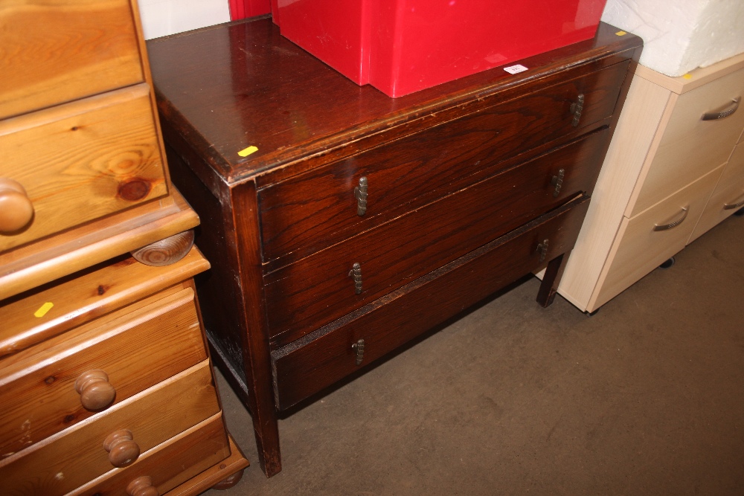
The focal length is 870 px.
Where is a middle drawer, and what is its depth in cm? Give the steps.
Location: (425, 239)
Edge pixels: (268, 313), (604, 146)
Span in pixels = √((604 - 268)² + (313 - 146)²) = 375 px
Physical span ≈ 73.4 cm
Depth = focal length × physical span / span in pixels = 870 × 73.4 / 375 = 170.3 cm
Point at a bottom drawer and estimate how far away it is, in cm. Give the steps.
Location: (419, 306)
Edge pixels: (276, 384), (586, 208)
Span in pixels = √((586 - 276)² + (384 - 208)²) = 356 px
Physical span ≈ 74.6 cm
Depth = focal length × physical span / span in pixels = 870 × 74.6 / 356 = 182.3 cm
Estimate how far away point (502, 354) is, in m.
2.215
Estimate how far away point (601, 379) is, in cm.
216.5
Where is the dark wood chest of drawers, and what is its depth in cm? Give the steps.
Location: (371, 197)
Edge pixels: (196, 242), (613, 126)
Span in pixels = √((613 - 196)² + (242 - 126)²) = 433 px
Physical span ≈ 80.2 cm
Depth = focal length × physical span / span in pixels = 870 × 80.2 / 433 = 161.1 cm
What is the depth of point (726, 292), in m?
2.453
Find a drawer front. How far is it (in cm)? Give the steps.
Location: (425, 166)
Edge pixels: (262, 235), (625, 74)
Span in pixels = √((625 - 262)² + (235 - 74)²) = 397 px
Physical span ≈ 71.7 cm
Depth = focal length × physical span / span in pixels = 870 × 71.7 / 397 = 157.1 cm
